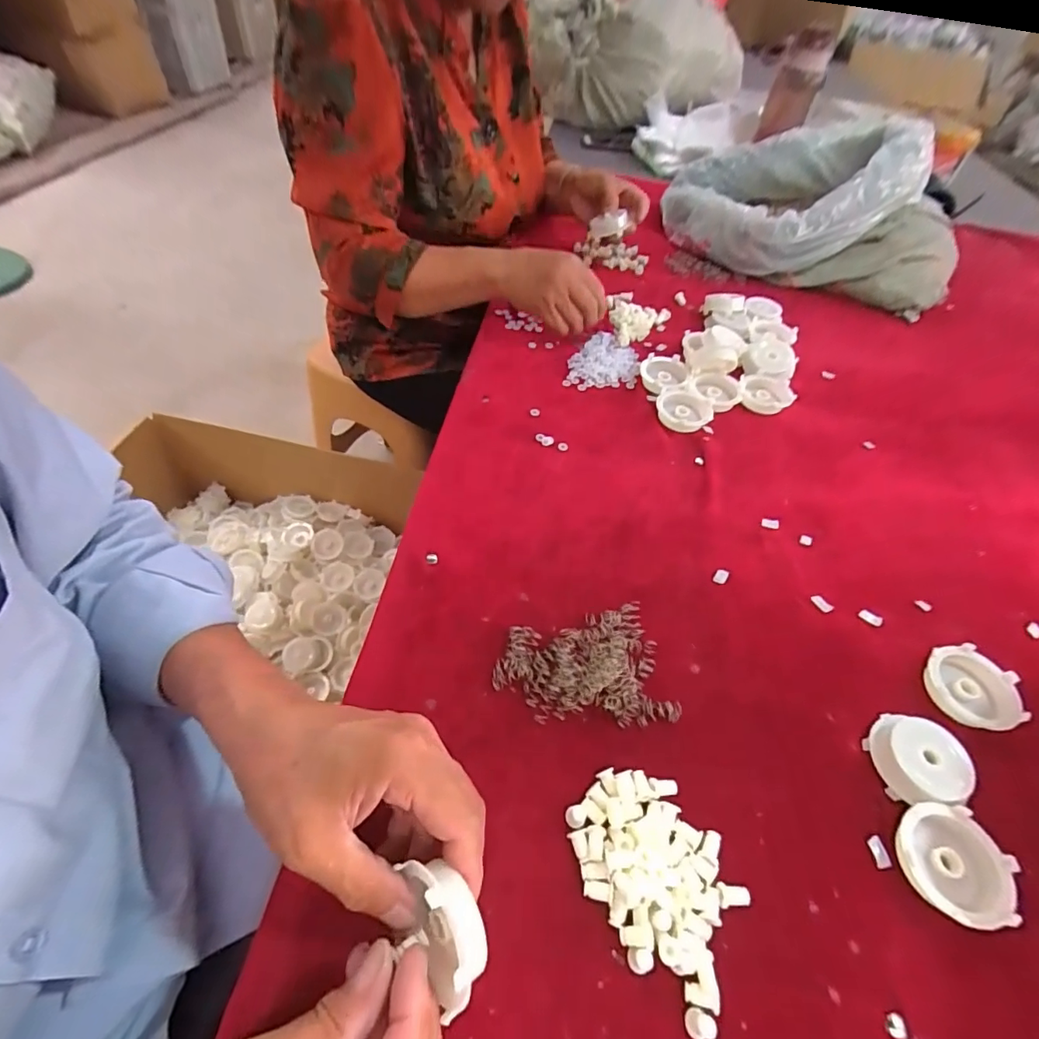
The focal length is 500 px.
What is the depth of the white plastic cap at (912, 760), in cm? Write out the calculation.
Endpoints: (870, 759), (972, 760)
Physical span ≈ 6.6 cm
Span in the image = sqrt((972 - 870)^2 + (760 - 759)^2) = 102 px
Depth = focal length * physical span / span in the image = 500 * 6.6 / 102 = 32.4 cm
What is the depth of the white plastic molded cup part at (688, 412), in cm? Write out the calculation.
Endpoints: (655, 409), (713, 409)
Physical span ≈ 6.3 cm
Span in the image = 713 - 655 = 58 px
Depth = focal length * physical span / span in the image = 500 * 6.3 / 58 = 54.3 cm
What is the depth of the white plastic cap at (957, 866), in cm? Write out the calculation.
Endpoints: (906, 810), (1016, 927)
Physical span ≈ 9.5 cm
Span in the image = sqrt((1016 - 906)^2 + (927 - 810)^2) = 161 px
Depth = focal length * physical span / span in the image = 500 * 9.5 / 161 = 29.5 cm
